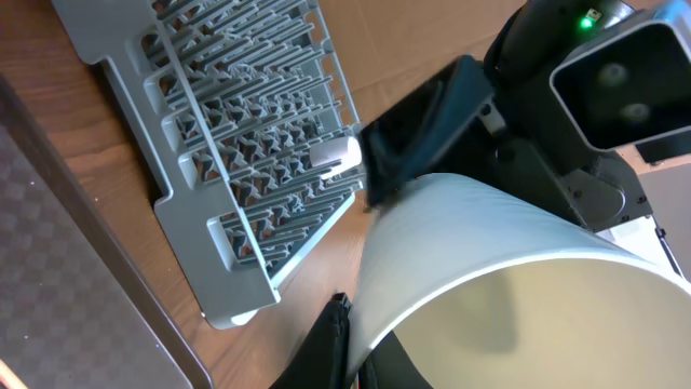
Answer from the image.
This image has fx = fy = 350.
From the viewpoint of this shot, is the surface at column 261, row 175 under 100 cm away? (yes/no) yes
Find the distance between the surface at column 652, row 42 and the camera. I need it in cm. around 12.1 cm
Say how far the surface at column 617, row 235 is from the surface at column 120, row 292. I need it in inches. around 16.2 in
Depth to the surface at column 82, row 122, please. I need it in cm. around 33.0 cm
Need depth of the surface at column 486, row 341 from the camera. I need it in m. around 0.129 m
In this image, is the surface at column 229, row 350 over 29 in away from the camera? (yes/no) no
